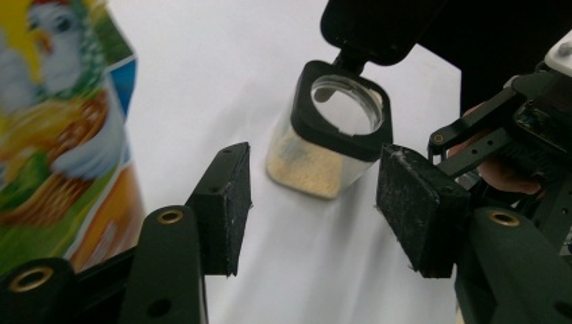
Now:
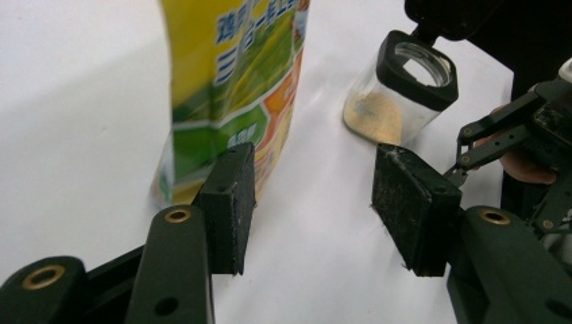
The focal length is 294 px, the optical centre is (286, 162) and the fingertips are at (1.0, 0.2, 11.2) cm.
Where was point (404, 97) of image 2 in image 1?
[328, 151]
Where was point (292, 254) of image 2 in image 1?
out of view
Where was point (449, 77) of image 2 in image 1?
[382, 116]
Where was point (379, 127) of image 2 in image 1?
[309, 179]
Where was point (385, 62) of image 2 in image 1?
[299, 113]
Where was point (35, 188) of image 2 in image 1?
out of view
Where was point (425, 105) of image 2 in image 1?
[354, 157]
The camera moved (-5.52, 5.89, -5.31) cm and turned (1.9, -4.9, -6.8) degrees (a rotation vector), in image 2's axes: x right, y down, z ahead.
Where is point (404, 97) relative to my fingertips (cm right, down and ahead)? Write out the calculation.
Same point in image 1: (328, 151)
Lens distortion: small
Corrected for the turn = (328, 151) rotated by (-1.9, 4.9, 6.8) degrees = (354, 167)
Disparity in y = 167 − 97 = 70 px
Pixels from centre = 167 − 162 = 5 px
Depth = (focal length × move down − pixels from centre × move ahead) ÷ disparity = (294 × 5.89 − 5 × (-5.31)) ÷ 70 = (1731.66 − (-26.55)) ÷ 70 = 1758.21 ÷ 70 = 25.1 cm
Right of the camera = (x − centre x) × depth ÷ focal length = (404 − 286) × 25.1 ÷ 294 = 10.1 cm
Down from the camera = (y − centre y) × depth ÷ focal length = (97 − 162) × 25.1 ÷ 294 = -5.5 cm
Offset = (right, down, depth) − fingertips = (10.1, -5.5, 25.1) − (1.0, 0.2, 11.2) = (9.1, -5.7, 13.9) cm
Would the fingertips close on that exact spot? no
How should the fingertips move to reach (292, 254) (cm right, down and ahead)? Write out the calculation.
Same point in image 1: out of view, so can't triangulate
Depth by eye ≈ 21.9 cm
Right of the camera = (x − centre x) × depth ÷ focal length = (292 − 286) × 21.9 ÷ 294 = 0.4 cm
Down from the camera = (y − centre y) × depth ÷ focal length = (254 − 162) × 21.9 ÷ 294 = 6.9 cm
Offset = (right, down, depth) − fingertips = (0.4, 6.9, 21.9) − (1.0, 0.2, 11.2) = (-0.6, 6.7, 10.7) cm
Would the fingertips close on that exact spot? no
